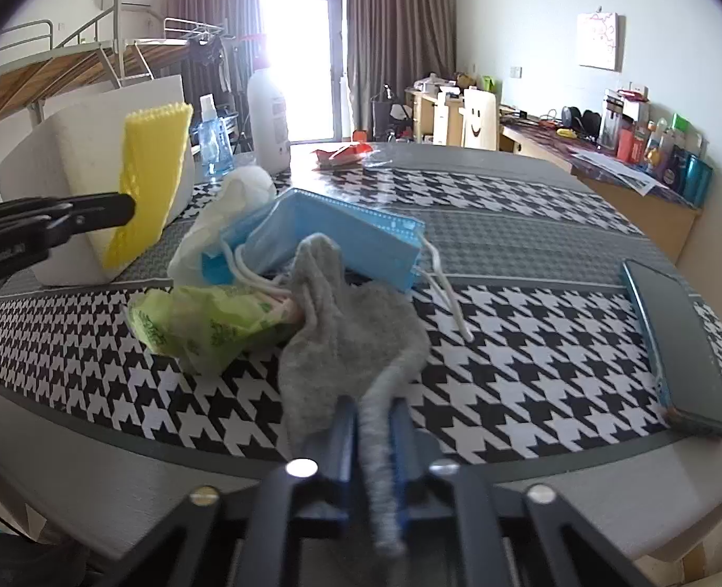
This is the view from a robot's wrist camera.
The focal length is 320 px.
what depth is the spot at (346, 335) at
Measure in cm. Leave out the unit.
14.2
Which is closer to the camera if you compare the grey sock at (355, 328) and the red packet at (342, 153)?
grey sock
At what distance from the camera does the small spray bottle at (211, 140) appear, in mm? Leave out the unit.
399
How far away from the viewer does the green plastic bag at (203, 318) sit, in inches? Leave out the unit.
4.5
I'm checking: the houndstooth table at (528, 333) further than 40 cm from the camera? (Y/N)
N
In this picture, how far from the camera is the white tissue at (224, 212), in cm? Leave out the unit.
14.2
